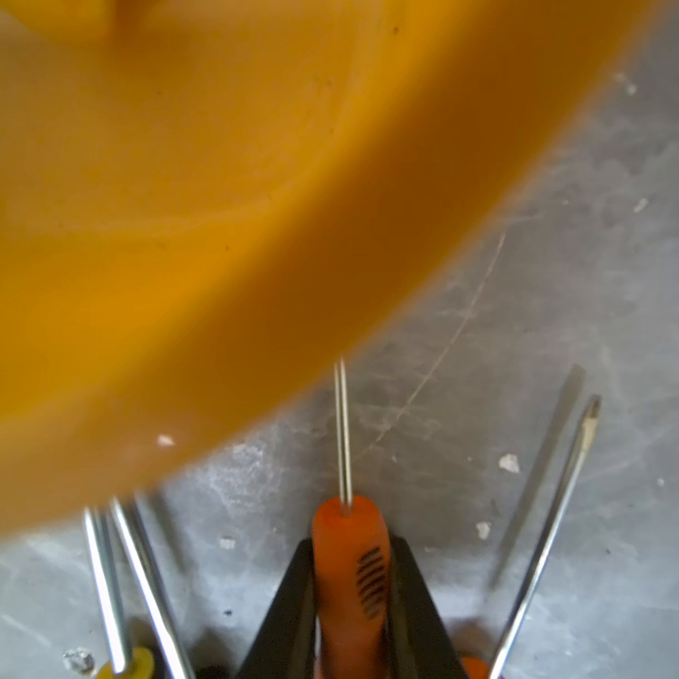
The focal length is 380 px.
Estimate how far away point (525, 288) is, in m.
0.08
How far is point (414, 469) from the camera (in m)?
0.09
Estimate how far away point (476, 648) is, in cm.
10.4
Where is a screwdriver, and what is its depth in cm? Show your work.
Location: (351, 538)
Endpoints: (313, 522), (382, 517)
Size in the image = √((382 − 313)² + (522 − 517)²) = 69 px
Actual size ≈ 1.6 cm
Depth = focal length × actual size / size in the image = 380 × 1.6 / 69 = 8.8 cm
